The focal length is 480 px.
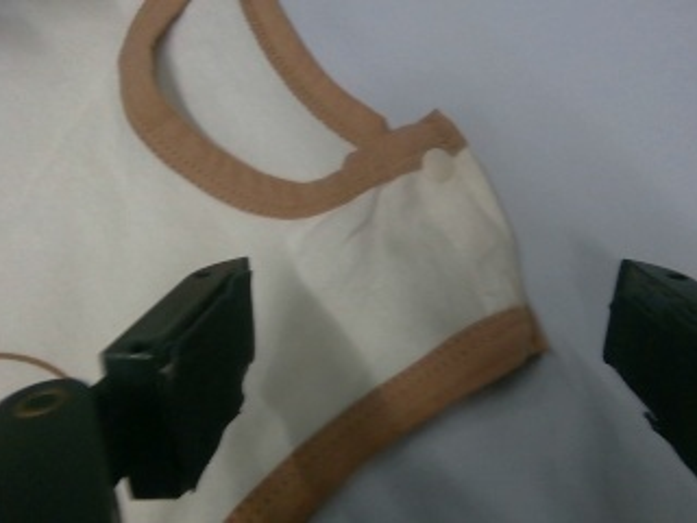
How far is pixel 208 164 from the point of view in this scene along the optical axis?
0.433ft

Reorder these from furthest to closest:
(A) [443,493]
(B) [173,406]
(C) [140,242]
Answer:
(C) [140,242] > (A) [443,493] > (B) [173,406]

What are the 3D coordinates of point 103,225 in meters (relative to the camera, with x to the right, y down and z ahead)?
(-0.064, -0.009, 0.128)

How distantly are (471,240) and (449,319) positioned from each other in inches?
0.84

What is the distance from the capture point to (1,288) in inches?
4.87

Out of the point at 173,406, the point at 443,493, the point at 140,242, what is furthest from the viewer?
the point at 140,242

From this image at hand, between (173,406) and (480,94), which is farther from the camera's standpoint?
(480,94)

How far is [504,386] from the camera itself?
10.5 centimetres

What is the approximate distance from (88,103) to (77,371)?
0.260 ft

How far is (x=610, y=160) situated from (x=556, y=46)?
0.138ft

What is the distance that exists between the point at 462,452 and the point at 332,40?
0.123 meters

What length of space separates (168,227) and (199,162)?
20mm

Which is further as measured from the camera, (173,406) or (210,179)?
(210,179)

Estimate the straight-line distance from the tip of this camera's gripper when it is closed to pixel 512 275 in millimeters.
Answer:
24

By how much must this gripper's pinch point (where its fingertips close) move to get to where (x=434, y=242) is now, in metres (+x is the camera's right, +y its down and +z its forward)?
(0.005, -0.011, 0.008)

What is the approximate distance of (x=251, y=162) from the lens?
0.435 feet

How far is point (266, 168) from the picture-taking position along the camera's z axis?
0.131 m

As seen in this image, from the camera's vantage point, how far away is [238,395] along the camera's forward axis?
8.5cm

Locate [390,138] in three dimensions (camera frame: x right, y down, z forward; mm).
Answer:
(12, -33, 126)

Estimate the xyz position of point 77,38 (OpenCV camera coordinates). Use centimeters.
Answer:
(-8.5, -7.0, 15.5)

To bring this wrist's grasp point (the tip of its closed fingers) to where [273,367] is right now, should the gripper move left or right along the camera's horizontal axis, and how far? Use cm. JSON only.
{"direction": "left", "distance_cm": 3.4}

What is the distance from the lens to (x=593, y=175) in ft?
0.403

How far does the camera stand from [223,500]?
0.332 feet

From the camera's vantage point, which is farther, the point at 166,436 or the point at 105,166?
the point at 105,166

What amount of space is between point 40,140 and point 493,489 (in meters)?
0.150

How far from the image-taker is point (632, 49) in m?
0.138

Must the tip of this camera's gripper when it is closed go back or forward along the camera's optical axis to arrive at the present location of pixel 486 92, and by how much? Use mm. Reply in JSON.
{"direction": "forward", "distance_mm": 24}
